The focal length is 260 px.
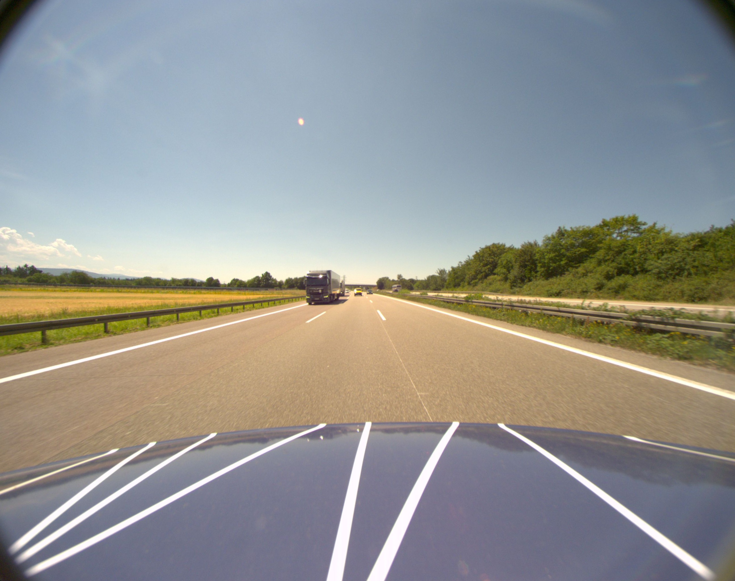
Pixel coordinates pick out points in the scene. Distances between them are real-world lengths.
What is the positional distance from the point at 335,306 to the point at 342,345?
1801 cm

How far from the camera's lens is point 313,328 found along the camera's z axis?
1133cm

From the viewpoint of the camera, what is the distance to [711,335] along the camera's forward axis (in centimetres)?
541

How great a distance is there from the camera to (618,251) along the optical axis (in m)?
32.1

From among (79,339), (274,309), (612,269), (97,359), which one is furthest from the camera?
(612,269)

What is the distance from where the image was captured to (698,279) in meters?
23.4

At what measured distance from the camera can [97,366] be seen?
617 cm

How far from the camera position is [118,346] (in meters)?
8.44

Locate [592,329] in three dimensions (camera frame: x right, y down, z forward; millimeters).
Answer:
(7174, 1152, 8286)

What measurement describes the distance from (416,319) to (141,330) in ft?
41.5

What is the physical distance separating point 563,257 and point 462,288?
33.6 meters

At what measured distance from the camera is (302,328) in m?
11.5

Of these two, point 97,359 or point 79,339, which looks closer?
point 97,359

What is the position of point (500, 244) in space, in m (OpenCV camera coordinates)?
(34.39, -12.85, 67.49)

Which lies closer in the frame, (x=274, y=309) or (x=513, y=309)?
(x=513, y=309)

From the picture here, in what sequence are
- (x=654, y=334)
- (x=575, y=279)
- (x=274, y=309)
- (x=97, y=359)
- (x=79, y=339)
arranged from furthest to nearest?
1. (x=575, y=279)
2. (x=274, y=309)
3. (x=79, y=339)
4. (x=97, y=359)
5. (x=654, y=334)

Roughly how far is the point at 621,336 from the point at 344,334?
322 inches

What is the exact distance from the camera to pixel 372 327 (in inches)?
446

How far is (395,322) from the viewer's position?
1256 cm

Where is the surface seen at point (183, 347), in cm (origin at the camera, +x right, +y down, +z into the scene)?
(-573, 168, 797)

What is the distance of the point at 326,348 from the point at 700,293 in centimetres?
3254

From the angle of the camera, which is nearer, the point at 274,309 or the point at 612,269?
the point at 274,309

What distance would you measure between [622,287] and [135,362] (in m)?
40.9
